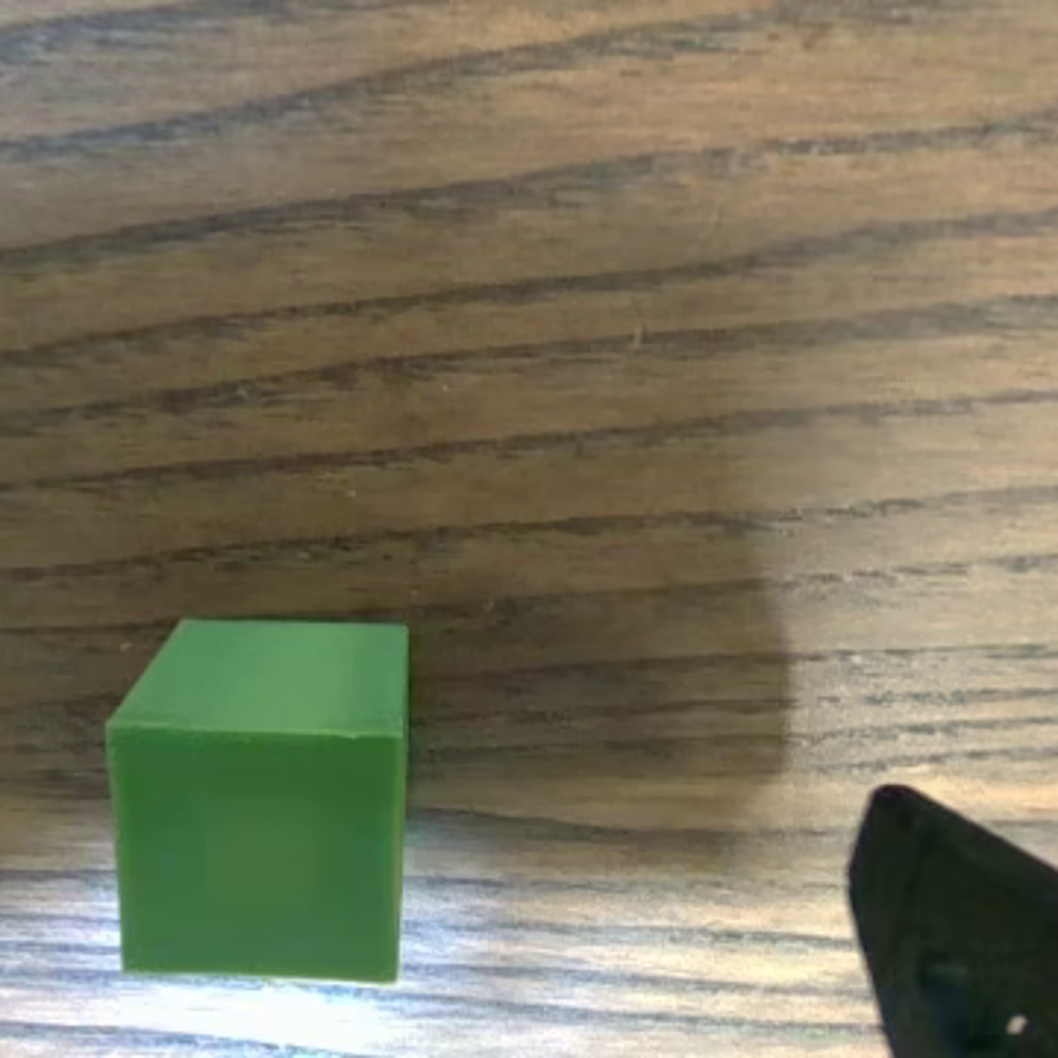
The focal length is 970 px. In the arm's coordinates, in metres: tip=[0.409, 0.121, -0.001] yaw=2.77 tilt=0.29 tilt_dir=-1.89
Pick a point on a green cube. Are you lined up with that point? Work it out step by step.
Green cube: pixel (263, 718)
Going straight down, the gripper lands at: (400, 834)
Offset right in the image ≈ -0.013 m
Offset up in the image ≈ 0.016 m
Image right, in the arm's axes = (cos(yaw), sin(yaw)) = (cos(2.77), sin(2.77)) = (-0.932, 0.363)
Image up, in the arm's axes = (-sin(yaw), cos(yaw)) = (-0.363, -0.932)
Move = offset right × image right + offset up × image up = -0.013 × (-0.932, 0.363) + 0.016 × (-0.363, -0.932) = (0.006, -0.020) m
Goal = tip + move = (0.409, 0.121) + (0.006, -0.020) = (0.415, 0.101) m
Length of the move = √(0.006² + (-0.020)²) = 0.021 m
Lined up (within 0.02 m)? 0.021 ≥ 0.02, so no
